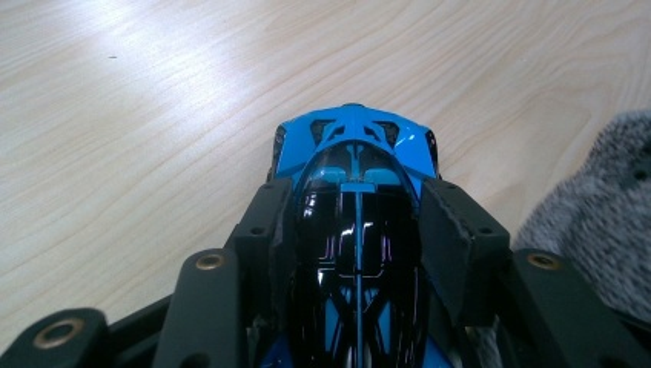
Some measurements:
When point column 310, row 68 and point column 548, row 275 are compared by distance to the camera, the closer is point column 548, row 275.
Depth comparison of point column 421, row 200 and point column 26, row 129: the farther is point column 26, row 129.
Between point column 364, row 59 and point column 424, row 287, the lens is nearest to point column 424, row 287.
